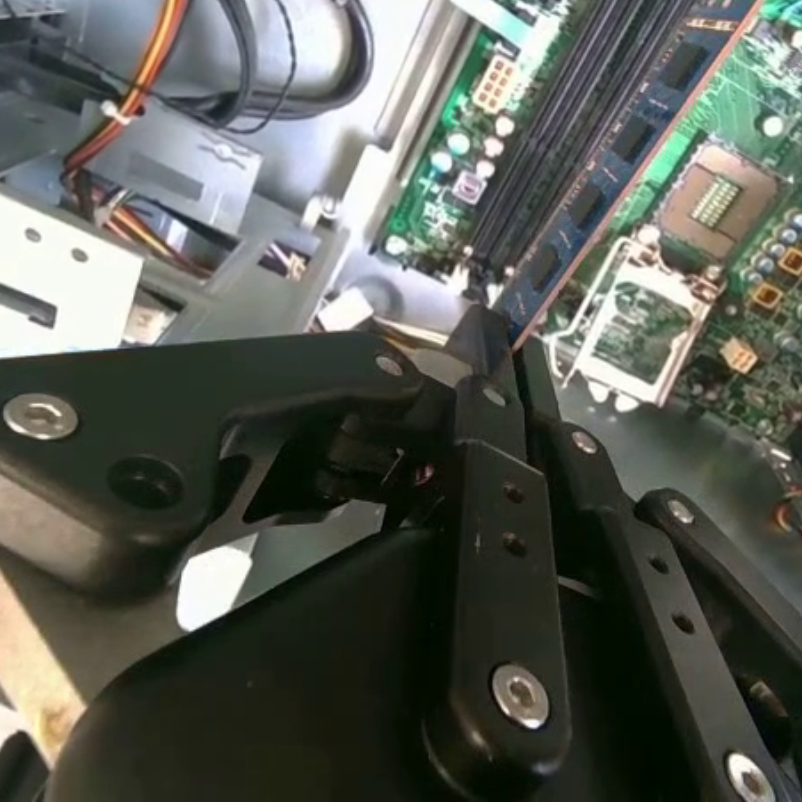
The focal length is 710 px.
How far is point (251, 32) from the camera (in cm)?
25.0
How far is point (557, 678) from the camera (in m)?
0.066
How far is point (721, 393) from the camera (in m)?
0.344
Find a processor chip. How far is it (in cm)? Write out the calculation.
Pixel: (724, 192)
Endpoints: (689, 244), (746, 159)
Size in the image = √((746 - 689)² + (244 - 159)²) = 102 px
Physical size ≈ 4.1 cm
Depth = focal length × physical size / size in the image = 710 × 4.1 / 102 = 28.5 cm
